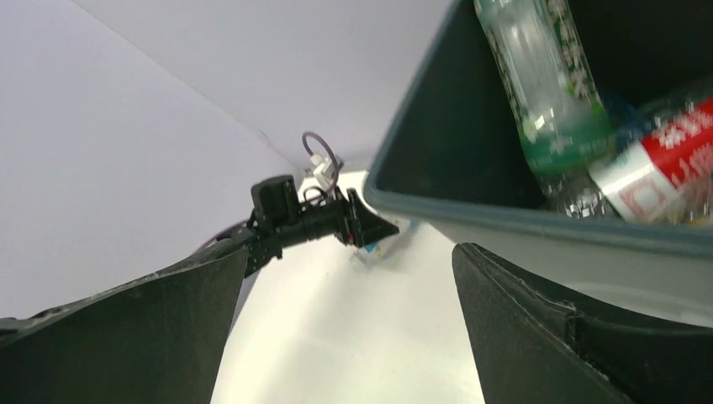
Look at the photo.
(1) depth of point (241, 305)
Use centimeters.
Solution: About 92.6 cm from the camera.
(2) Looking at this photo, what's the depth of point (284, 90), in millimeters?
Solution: I'd estimate 773 mm.
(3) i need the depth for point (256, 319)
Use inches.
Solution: The camera is 33.6 in from point (256, 319).
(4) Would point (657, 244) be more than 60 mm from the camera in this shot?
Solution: Yes
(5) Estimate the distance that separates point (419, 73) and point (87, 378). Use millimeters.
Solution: Best guess: 277 mm.
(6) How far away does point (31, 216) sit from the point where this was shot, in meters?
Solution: Looks like 0.669 m.
